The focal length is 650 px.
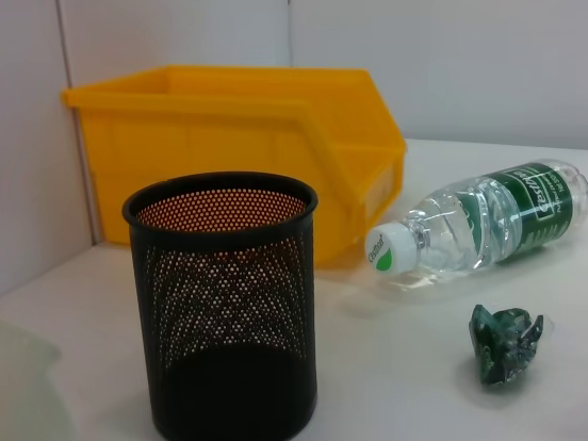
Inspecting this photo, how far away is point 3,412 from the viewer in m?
0.314

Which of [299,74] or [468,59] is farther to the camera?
[468,59]

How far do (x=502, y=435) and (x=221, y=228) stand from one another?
0.527 ft

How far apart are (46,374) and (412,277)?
0.774 ft

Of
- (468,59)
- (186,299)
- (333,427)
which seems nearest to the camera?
(186,299)

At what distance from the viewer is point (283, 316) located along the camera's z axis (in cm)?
27.3

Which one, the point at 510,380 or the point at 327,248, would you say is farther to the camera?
the point at 327,248

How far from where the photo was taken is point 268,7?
766 millimetres

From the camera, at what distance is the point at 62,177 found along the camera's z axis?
1.551ft

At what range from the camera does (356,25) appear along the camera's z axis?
31.30 inches

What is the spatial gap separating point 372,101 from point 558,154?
0.972 ft

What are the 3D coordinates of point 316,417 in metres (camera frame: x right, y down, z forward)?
(0.011, 0.092, 0.303)

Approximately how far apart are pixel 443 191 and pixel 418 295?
0.238ft

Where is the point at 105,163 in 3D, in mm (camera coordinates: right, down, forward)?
(-137, -42, 478)

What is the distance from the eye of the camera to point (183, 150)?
44.7 cm

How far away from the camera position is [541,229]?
44.0 centimetres

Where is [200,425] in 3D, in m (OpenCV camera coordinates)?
(-0.040, 0.088, 0.278)

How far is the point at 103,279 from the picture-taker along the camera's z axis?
0.452 metres

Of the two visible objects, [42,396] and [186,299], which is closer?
[186,299]

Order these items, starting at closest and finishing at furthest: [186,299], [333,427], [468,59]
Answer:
[186,299] < [333,427] < [468,59]

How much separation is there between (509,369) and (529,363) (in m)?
0.036

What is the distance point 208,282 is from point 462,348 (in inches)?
6.62

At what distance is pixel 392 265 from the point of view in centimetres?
39.6
